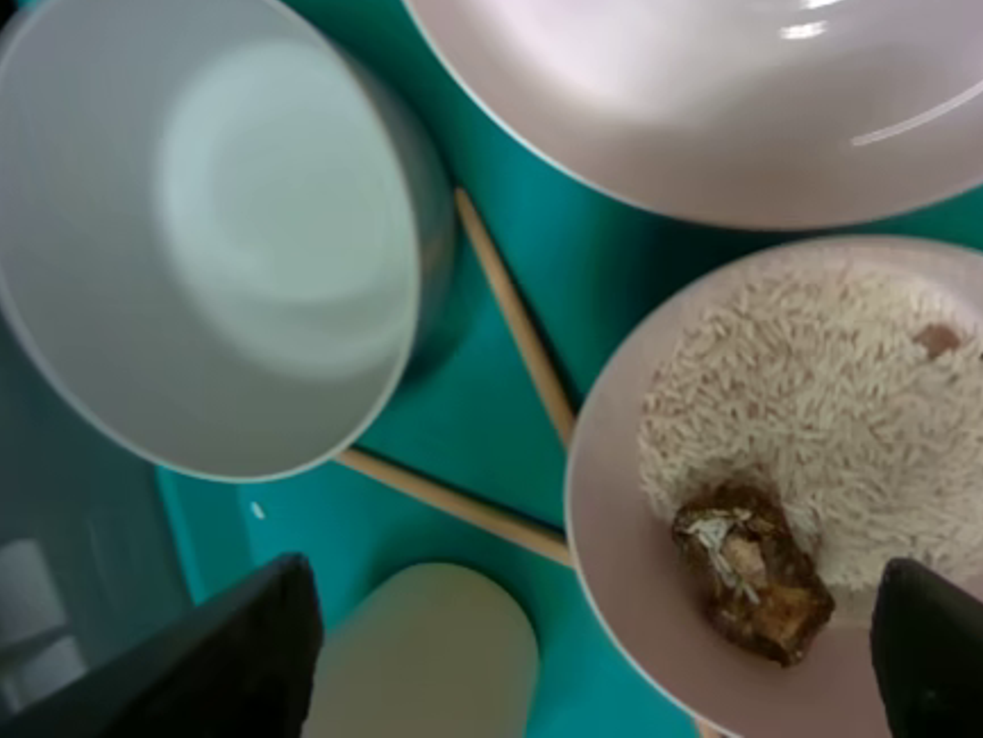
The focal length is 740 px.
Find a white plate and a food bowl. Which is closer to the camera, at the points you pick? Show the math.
White plate: at (797, 71), depth: about 16.9 cm
Food bowl: at (214, 203), depth: about 21.5 cm
Comparison: 16.9 < 21.5
Closer: white plate
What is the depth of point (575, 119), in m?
0.177
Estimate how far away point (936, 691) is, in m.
0.078
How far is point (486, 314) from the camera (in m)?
0.206
